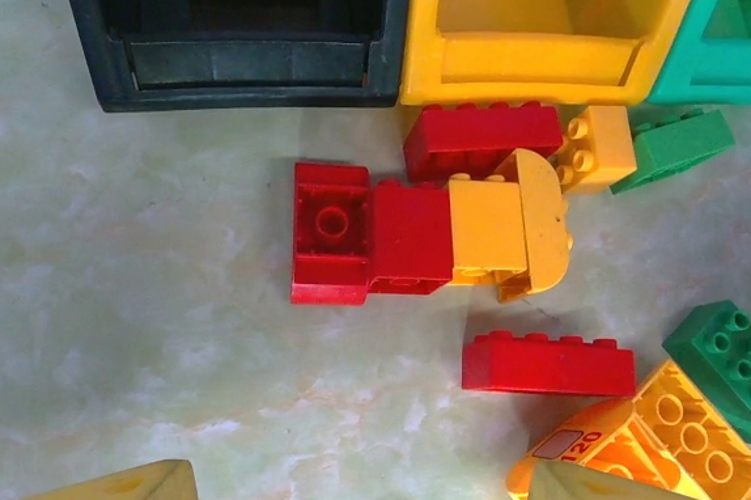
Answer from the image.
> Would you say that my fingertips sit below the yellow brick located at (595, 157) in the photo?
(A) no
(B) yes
B
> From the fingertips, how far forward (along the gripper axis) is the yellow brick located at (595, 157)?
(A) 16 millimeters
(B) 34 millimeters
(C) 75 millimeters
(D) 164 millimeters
D
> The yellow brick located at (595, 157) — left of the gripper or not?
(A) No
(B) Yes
A
